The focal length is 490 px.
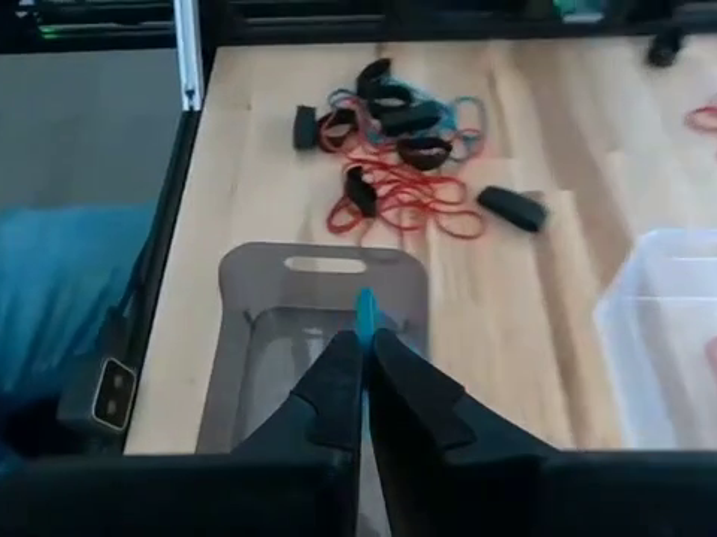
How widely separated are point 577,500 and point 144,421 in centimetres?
36.3

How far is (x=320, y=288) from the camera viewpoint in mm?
367

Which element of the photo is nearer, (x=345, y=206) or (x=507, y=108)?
(x=345, y=206)

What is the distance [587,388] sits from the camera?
362mm

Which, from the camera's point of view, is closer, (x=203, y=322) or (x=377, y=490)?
(x=377, y=490)

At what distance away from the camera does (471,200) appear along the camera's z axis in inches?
17.60

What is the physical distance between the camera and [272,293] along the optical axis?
372 millimetres

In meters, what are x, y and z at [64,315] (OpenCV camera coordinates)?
(-0.309, 0.050, 0.487)

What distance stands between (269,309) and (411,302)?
113 mm

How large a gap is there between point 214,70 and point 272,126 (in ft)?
0.387

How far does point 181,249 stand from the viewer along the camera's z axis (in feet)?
1.370

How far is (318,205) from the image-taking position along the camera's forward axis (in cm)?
44.3

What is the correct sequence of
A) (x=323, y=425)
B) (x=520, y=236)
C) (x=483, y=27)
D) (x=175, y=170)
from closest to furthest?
(x=323, y=425) → (x=520, y=236) → (x=175, y=170) → (x=483, y=27)

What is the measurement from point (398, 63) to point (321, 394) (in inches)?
21.09

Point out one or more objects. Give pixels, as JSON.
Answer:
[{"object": "blue-teal rubber band", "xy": [365, 311]}]

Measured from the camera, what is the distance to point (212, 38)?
0.553m

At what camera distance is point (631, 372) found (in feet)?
1.208

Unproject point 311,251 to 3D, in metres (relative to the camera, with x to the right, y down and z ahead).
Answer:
(-0.032, -0.012, 0.330)
